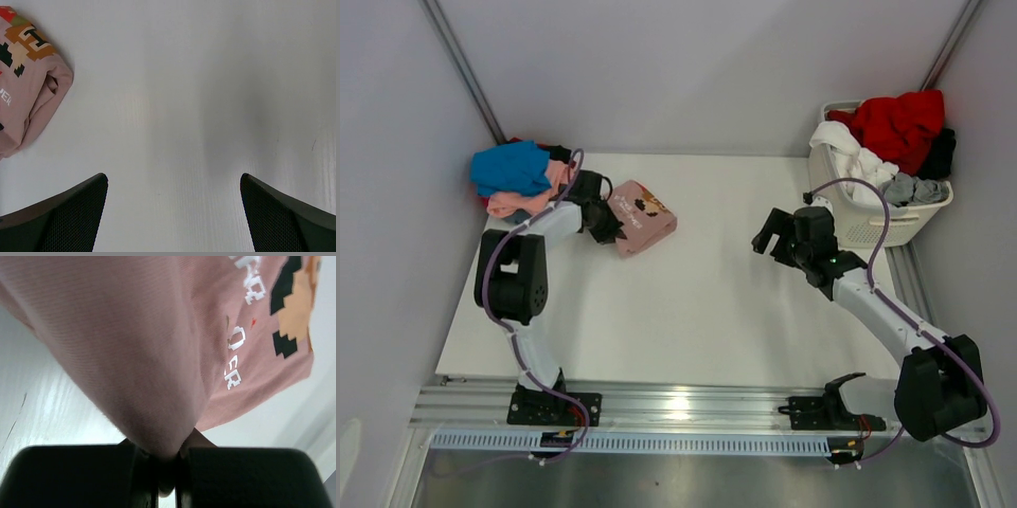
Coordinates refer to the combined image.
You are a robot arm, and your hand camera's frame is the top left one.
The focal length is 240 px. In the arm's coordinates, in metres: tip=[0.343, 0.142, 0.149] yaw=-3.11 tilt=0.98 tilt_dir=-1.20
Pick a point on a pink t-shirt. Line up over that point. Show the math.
Pink t-shirt: pixel (19, 79)
Spot straight below the gripper: (228, 161)
Error right in the image ~ -0.302 m
Error up in the image ~ 0.121 m
Image right, in the arm's axes = (cos(yaw), sin(yaw)) = (cos(-3.11), sin(-3.11)) = (-1.000, -0.032)
Image up, in the arm's axes = (-sin(yaw), cos(yaw)) = (0.032, -1.000)
Move = error right * image right + error up * image up = -0.302 * (-1.000, -0.032) + 0.121 * (0.032, -1.000) = (0.306, -0.111) m
Target = tip + move = (0.343, 0.142) + (0.306, -0.111) = (0.649, 0.031) m
Length of the move = sqrt(0.306**2 + (-0.111)**2) = 0.326 m
Lined up before the move (within 0.02 m)? 0.326 >= 0.02, so no
